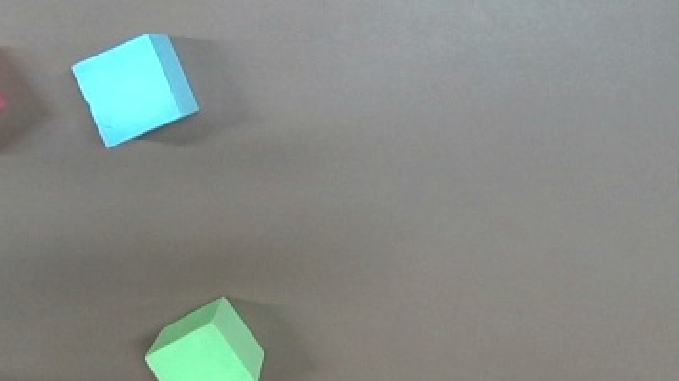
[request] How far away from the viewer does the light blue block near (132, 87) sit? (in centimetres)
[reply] 50.2
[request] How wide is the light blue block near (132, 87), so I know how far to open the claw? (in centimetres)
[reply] 6.7
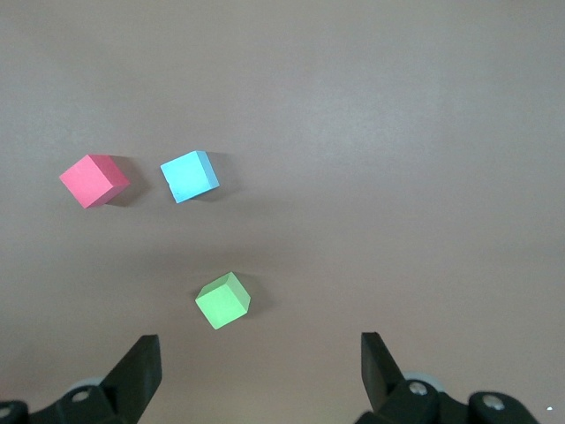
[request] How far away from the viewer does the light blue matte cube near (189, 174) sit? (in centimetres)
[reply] 50.1
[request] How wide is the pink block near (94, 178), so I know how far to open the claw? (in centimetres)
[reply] 7.6
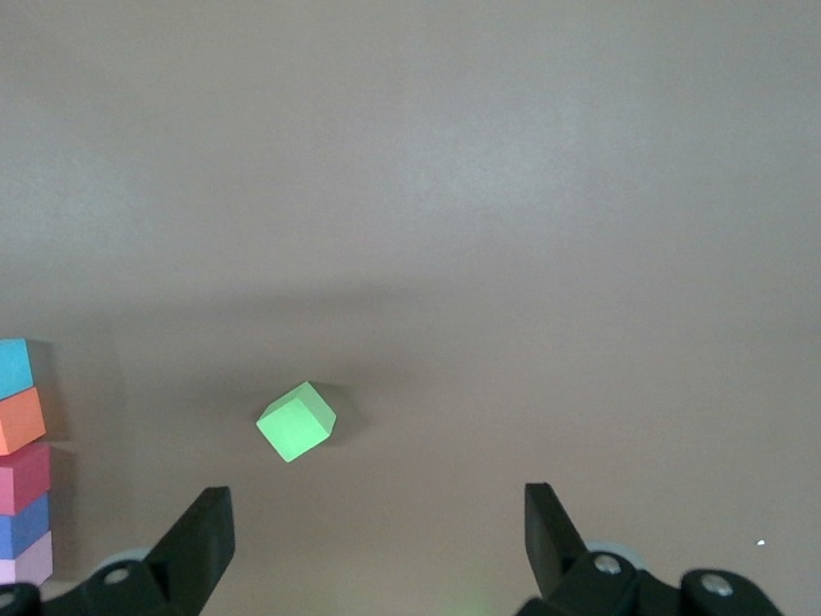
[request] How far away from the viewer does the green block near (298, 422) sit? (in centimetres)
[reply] 55.2
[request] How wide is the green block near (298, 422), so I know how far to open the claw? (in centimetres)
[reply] 7.7
